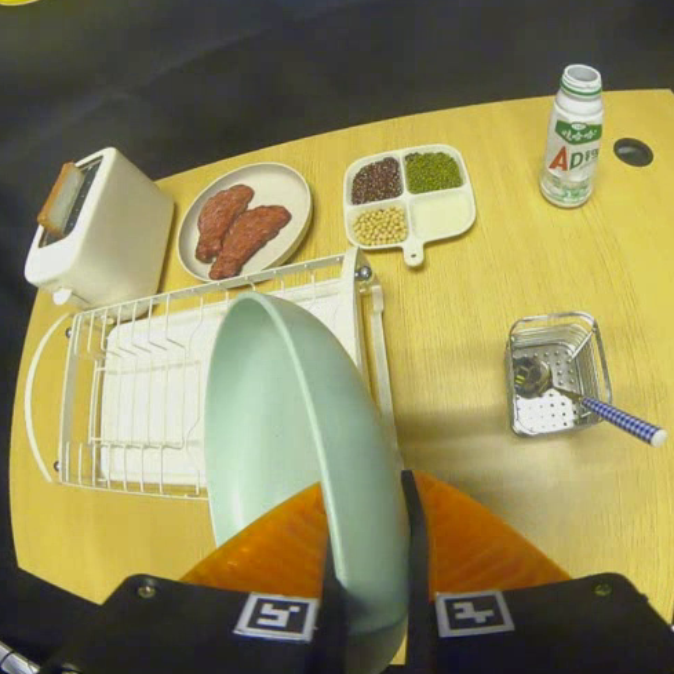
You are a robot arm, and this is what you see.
[request] The white toaster: which way does the white divided tray at (411,197) have to move to get there, right or left?
[reply] left
[request] i need to know: does the small bottle go farther from the camera or closer to the camera when it's moved to the round dish at (243,222)?
[reply] farther
[request] If the small bottle were slid to the basket at (556,374), which way would it move in the image, down or up?
[reply] down
[request] is the white divided tray at (411,197) more than 60 millimeters across
True or false?
[reply] true
[request] To land on the white toaster, should the basket at (556,374) move up or down on screen?
[reply] up
[request] Getting the rack at (150,393) to the basket at (556,374) means moving it which way on screen, right or left?
[reply] right
